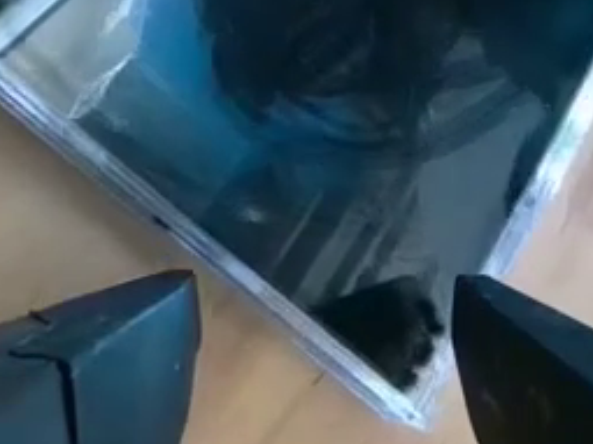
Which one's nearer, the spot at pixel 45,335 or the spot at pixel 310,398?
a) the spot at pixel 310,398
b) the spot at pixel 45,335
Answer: b
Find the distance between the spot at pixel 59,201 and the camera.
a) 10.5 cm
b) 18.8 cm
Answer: a
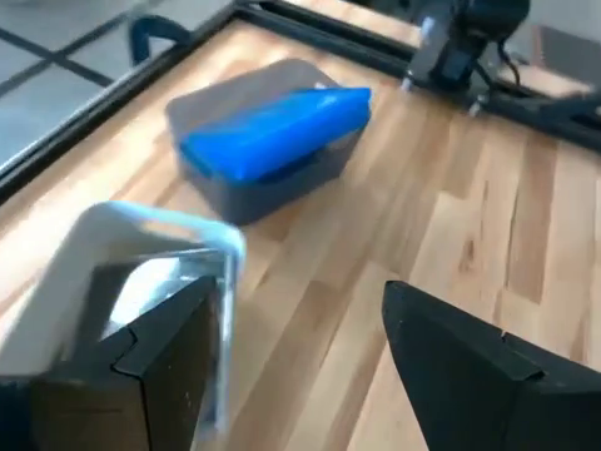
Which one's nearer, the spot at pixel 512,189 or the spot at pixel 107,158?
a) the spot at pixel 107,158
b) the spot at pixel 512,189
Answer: a
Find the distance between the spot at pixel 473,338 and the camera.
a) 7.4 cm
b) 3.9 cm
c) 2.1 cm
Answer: a
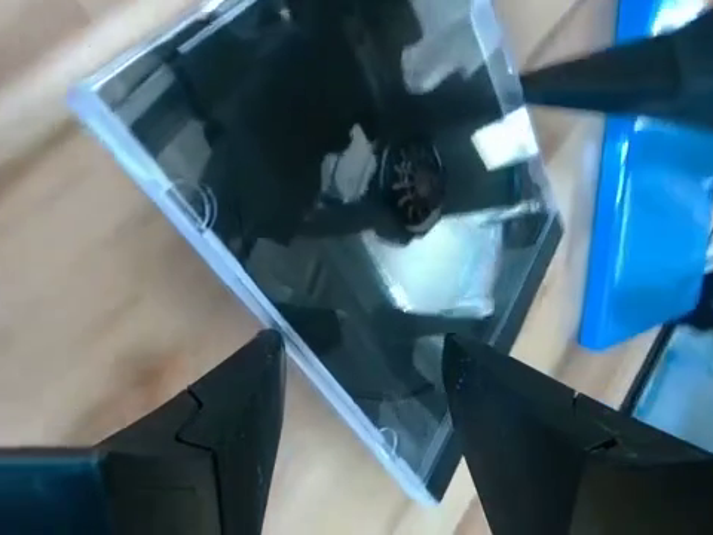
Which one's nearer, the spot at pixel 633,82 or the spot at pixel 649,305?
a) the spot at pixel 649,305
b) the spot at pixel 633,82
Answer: b
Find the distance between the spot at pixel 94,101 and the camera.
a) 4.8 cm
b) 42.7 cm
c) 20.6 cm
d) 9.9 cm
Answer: d
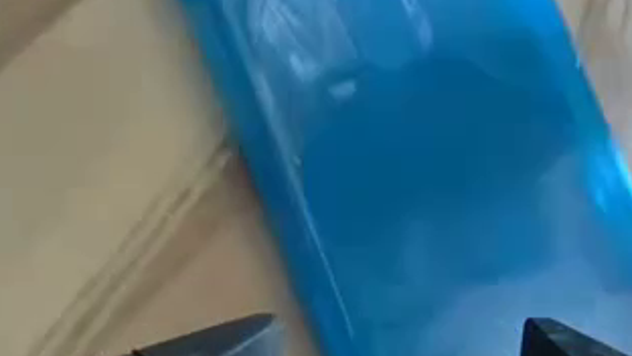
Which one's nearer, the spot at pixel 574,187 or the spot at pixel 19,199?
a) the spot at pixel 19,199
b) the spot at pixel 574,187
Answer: a
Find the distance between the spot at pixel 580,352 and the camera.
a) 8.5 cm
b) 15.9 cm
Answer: a
